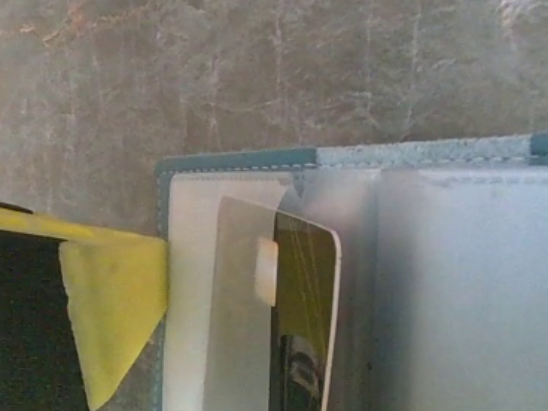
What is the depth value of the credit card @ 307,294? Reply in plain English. Along the camera's viewing axis, the credit card @ 307,294 is 10.0 cm out.
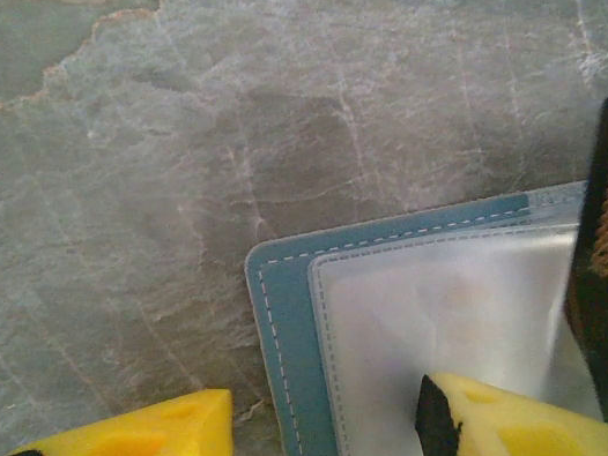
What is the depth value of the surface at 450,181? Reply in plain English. Along the camera's viewing axis, the surface at 450,181 is 9.1 cm out.
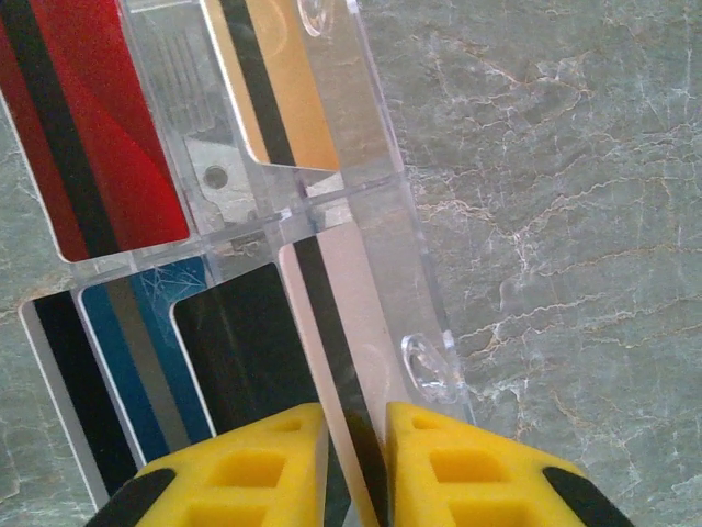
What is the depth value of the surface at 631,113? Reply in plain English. Along the camera's viewing axis, the surface at 631,113 is 21.3 cm out.
